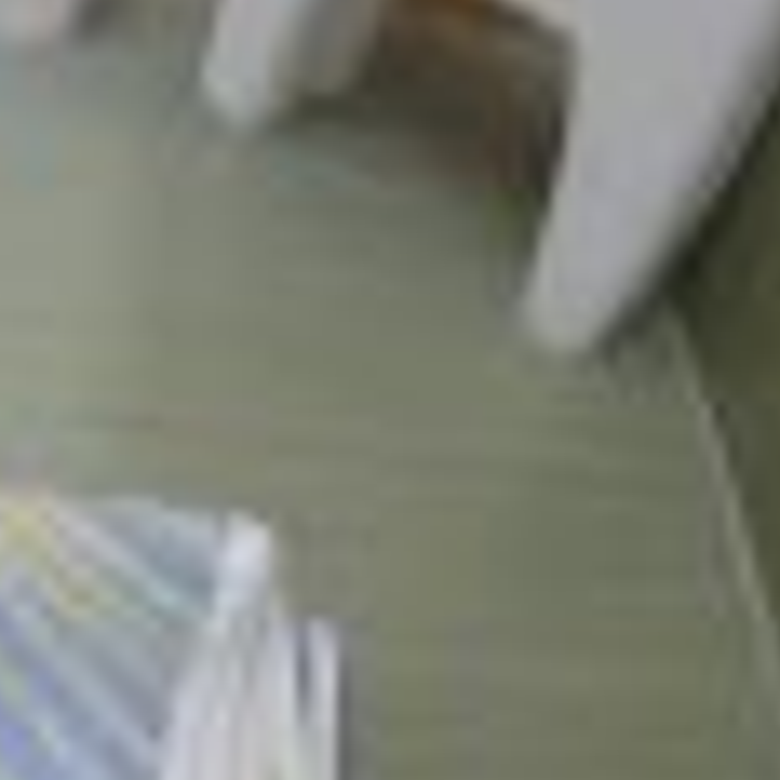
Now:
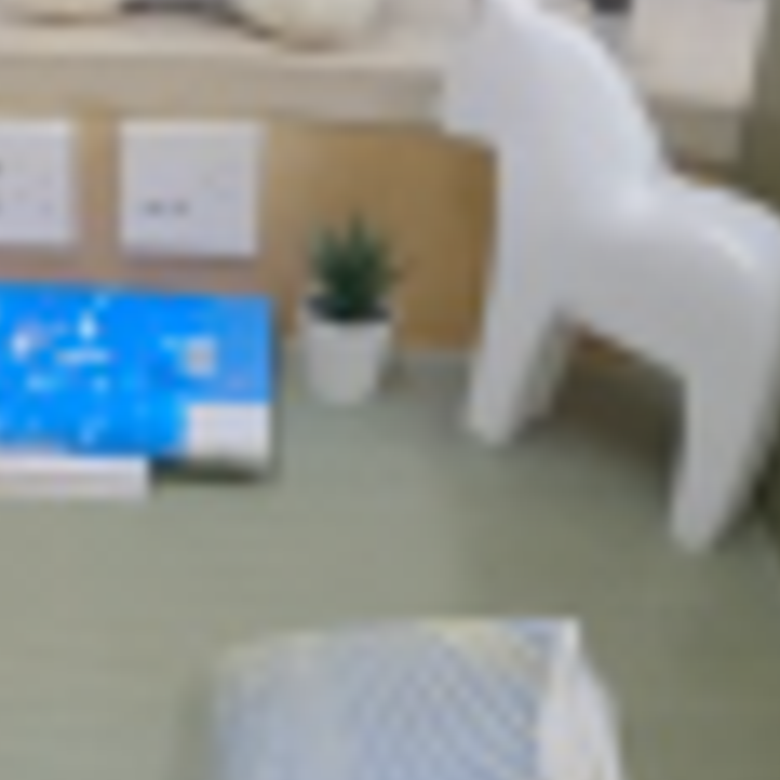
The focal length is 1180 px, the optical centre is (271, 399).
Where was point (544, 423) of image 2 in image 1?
[335, 100]
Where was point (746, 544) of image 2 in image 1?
[655, 350]
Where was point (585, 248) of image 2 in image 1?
out of view
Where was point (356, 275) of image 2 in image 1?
out of view
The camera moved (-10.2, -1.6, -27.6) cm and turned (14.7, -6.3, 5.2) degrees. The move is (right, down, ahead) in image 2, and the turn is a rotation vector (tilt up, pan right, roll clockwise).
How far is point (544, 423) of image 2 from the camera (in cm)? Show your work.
In image 1: (335, 100)
Lens distortion: small
Without the rotation = (335, 100) rotated by (-14.7, 6.3, -5.2) degrees = (450, 397)
Shift in x = 450 - 544 = -94 px
Pixels from centre = 450 - 271 = 179 px
Depth = (focal length · move right - pixels from centre · move ahead) / shift = (1180 · (-10.2) - 179 · (-27.6)) / (-94) = (-12036 - (-4940.4)) / (-94) = -7095.6 / (-94) = 75.5 cm
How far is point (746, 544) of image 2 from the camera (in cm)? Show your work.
In image 1: (655, 350)
Lens distortion: too large to triangulate
Depth ≈ 64.7 cm
